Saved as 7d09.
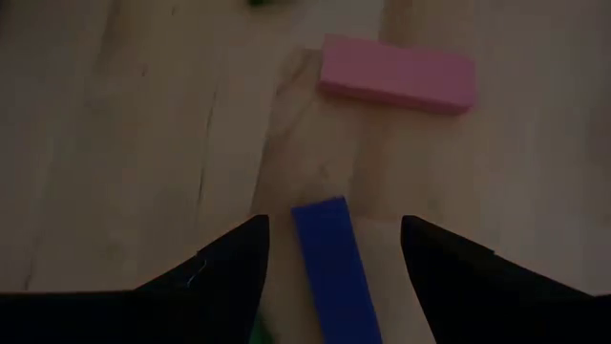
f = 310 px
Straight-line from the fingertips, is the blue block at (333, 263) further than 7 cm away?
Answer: no
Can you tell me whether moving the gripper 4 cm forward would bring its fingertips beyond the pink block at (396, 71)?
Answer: no
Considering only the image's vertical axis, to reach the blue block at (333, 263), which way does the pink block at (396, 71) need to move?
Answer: down
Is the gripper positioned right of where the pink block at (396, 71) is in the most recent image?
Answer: no
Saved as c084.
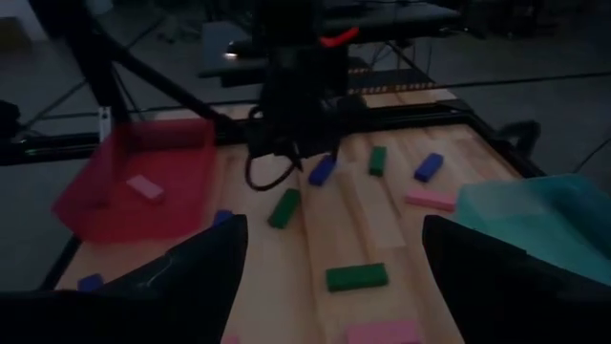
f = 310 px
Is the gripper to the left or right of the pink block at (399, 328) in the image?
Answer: left
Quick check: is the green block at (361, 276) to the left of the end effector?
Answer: no
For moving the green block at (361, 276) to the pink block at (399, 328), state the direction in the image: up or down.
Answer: down
